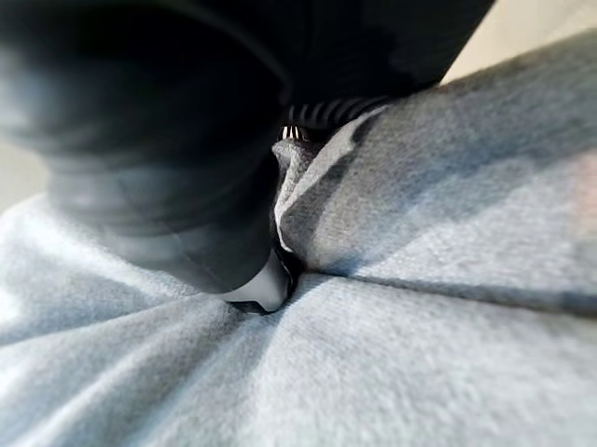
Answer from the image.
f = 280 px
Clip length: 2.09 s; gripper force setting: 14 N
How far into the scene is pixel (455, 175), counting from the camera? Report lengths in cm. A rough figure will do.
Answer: roughly 7 centimeters
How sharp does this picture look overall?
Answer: Quite blurry, especially towards the edges
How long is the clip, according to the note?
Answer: The clip is 2.09 s long.
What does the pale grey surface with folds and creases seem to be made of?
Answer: Soft woven or knitted fabric
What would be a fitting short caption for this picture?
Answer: Dark gripper pressed against grey fabric
